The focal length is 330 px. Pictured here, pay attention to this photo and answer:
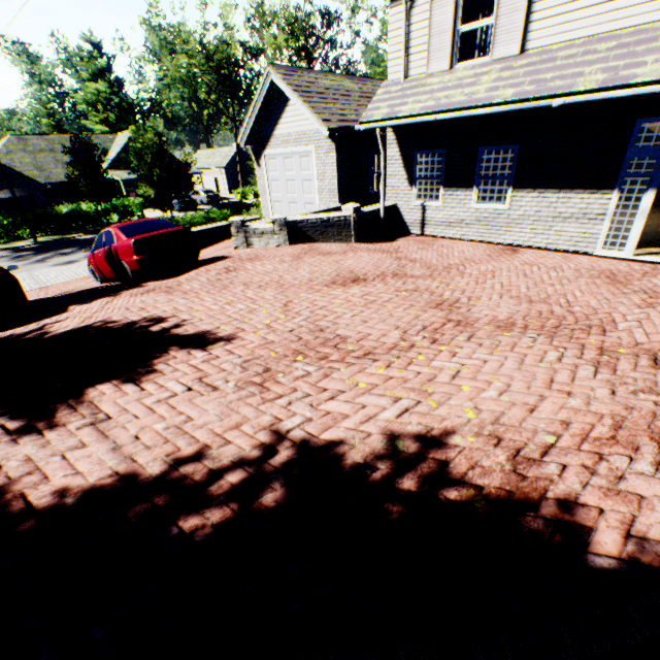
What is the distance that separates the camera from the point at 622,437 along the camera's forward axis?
3203mm

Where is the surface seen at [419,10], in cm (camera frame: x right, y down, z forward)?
(242, -864, 894)

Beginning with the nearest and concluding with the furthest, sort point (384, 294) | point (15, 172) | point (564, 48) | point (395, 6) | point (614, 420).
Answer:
point (614, 420) < point (384, 294) < point (564, 48) < point (395, 6) < point (15, 172)

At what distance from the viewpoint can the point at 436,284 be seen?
7035 millimetres

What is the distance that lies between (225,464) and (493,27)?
1099cm

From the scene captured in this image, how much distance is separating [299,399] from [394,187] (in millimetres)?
9881

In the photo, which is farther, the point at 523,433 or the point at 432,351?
the point at 432,351

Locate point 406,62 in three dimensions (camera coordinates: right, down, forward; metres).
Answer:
(2.24, -7.82, 9.64)

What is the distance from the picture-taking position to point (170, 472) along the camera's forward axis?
10.0 ft

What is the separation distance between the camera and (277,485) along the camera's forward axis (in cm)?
285

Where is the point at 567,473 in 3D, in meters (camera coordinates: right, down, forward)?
(2.06, 1.25, 2.86)

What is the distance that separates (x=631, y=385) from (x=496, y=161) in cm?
785

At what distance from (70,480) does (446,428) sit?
3.62m

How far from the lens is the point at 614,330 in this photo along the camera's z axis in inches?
202

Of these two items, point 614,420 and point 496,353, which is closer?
point 614,420

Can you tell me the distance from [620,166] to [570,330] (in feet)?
17.1

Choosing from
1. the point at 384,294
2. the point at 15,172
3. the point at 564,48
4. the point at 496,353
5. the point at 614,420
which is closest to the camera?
the point at 614,420

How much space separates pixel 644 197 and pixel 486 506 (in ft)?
28.8

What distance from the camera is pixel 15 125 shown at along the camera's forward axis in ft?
224

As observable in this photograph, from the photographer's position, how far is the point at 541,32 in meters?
7.51

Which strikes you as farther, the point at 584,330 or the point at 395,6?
the point at 395,6

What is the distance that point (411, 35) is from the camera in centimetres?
928

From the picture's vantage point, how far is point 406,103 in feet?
30.3
